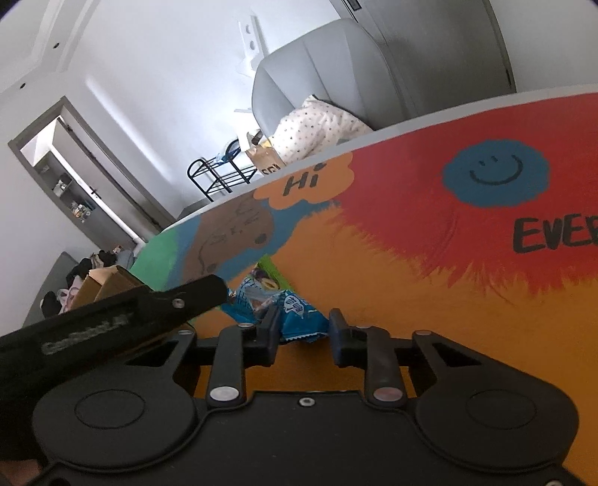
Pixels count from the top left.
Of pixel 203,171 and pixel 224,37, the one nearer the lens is pixel 224,37.
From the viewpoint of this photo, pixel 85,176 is 239 centimeters away.
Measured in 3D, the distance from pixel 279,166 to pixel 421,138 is 155 centimeters.
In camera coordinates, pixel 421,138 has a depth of 26 centimeters.
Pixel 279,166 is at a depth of 172 centimeters.
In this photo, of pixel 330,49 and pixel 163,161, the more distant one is pixel 163,161.
